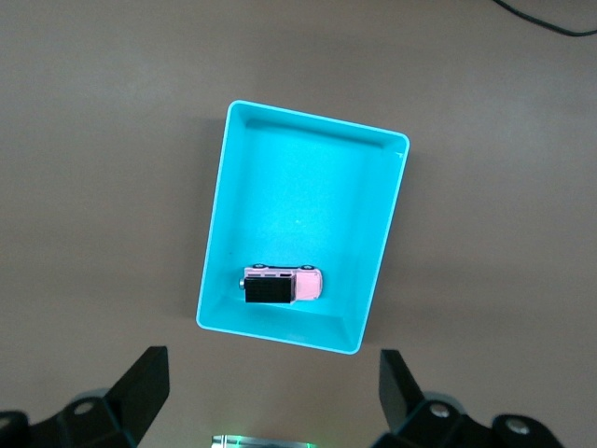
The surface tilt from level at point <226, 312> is 82 deg.
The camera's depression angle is 81 deg.
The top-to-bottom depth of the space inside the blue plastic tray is 10.0 cm.
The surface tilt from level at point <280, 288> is 2 deg.
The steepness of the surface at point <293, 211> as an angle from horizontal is 0 deg.
